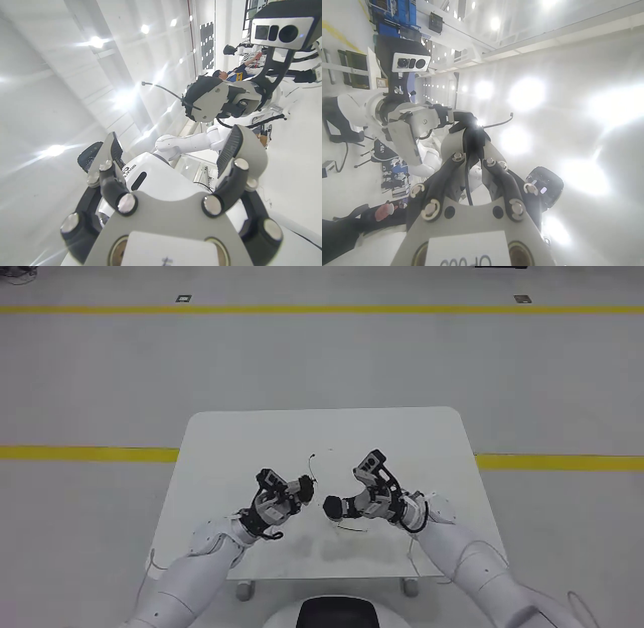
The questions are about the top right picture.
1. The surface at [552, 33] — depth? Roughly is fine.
2.9 m
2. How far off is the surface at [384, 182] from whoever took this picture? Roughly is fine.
3.9 m
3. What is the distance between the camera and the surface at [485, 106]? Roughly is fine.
5.2 m
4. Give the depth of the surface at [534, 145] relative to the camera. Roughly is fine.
3.5 m
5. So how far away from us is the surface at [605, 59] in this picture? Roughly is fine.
2.3 m
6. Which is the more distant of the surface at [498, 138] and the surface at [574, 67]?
The surface at [498, 138]
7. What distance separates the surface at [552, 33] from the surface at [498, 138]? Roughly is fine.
3.5 m
